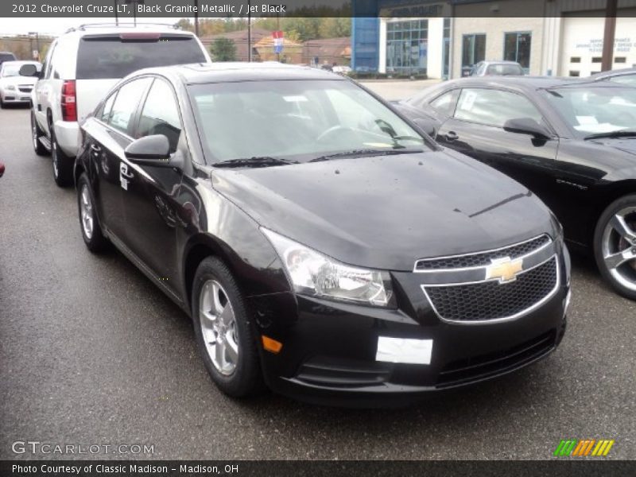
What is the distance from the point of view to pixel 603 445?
3.06 m

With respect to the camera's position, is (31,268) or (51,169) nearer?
(31,268)

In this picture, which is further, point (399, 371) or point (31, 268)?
point (31, 268)

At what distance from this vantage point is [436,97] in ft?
24.0

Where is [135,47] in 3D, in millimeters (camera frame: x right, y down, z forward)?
(-2309, -2420, 8523)

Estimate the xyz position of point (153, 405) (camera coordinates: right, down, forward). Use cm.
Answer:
(-84, 85, 343)

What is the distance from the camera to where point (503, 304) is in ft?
9.91

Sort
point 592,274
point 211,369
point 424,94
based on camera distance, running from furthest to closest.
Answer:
point 424,94, point 592,274, point 211,369

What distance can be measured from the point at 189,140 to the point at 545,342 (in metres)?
2.24

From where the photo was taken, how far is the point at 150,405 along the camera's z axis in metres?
3.44

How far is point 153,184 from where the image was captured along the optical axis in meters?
4.16

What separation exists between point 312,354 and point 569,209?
3.19 meters

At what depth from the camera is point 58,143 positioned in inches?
332

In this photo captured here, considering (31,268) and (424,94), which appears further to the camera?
(424,94)

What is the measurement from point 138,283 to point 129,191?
960 millimetres

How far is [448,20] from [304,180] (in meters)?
42.6

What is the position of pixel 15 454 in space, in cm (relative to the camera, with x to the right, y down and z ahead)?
(-137, 97, 304)

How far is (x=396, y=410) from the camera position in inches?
133

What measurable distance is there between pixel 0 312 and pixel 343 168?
105 inches

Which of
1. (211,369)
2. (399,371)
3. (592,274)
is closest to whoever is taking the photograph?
(399,371)

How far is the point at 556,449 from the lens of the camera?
3041 mm

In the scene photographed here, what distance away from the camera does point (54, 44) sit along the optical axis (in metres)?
9.72

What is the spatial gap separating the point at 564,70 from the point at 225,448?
34.9m
